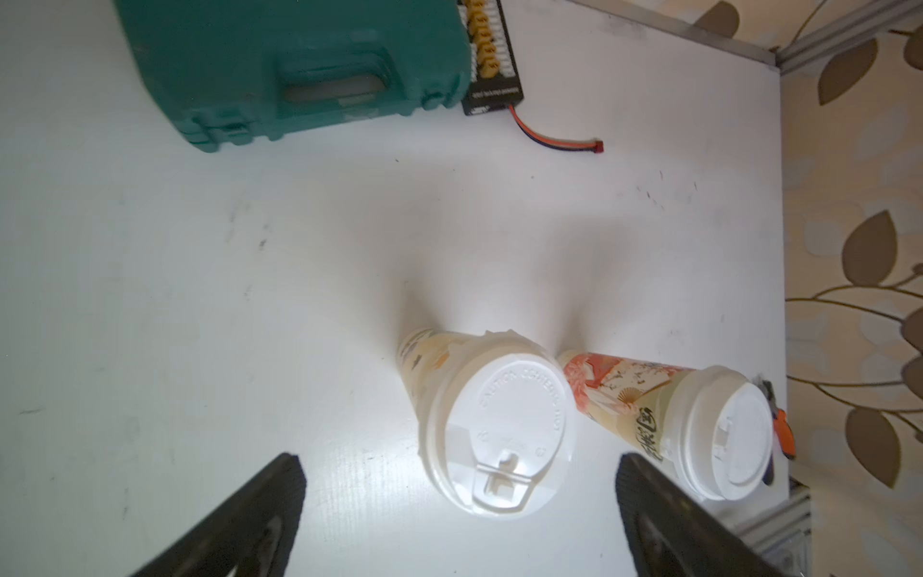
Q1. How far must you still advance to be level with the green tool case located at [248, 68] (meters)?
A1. 0.205 m

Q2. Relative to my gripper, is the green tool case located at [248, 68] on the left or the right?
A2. left

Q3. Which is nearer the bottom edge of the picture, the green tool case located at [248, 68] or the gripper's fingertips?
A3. the gripper's fingertips

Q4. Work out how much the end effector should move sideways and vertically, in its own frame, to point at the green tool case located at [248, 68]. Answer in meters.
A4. left: 0.150 m, up: 0.115 m

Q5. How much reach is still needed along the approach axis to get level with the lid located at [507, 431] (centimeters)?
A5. 5.7 cm

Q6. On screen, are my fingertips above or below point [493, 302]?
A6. below

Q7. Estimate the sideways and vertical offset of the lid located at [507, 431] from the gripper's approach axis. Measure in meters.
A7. right: 0.024 m, down: 0.051 m

